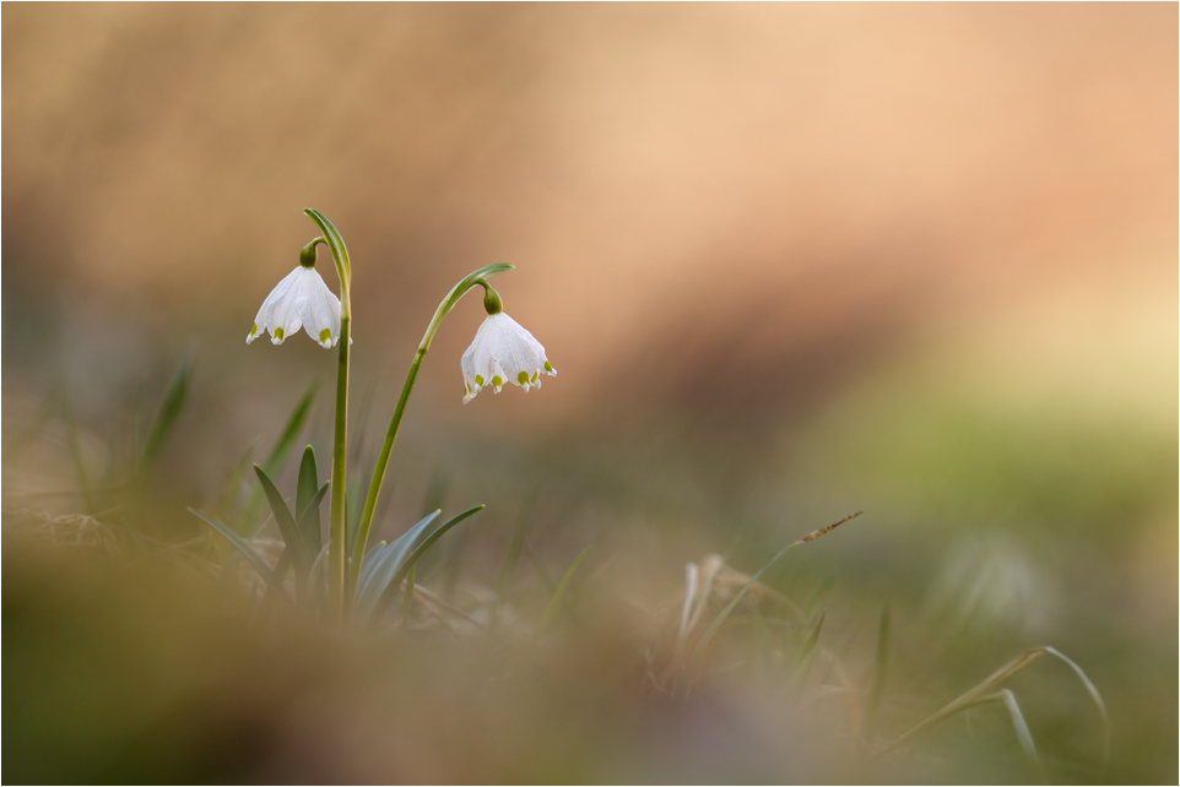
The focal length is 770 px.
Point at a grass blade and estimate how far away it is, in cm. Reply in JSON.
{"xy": [997, 680], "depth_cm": 21.9}
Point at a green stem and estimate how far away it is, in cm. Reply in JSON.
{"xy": [340, 417], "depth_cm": 22.3}
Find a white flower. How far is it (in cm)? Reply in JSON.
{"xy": [503, 357], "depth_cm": 24.5}
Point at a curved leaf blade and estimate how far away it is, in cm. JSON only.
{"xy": [415, 558], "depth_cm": 23.0}
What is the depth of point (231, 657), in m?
0.148
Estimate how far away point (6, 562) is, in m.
0.155
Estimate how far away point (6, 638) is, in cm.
14.0
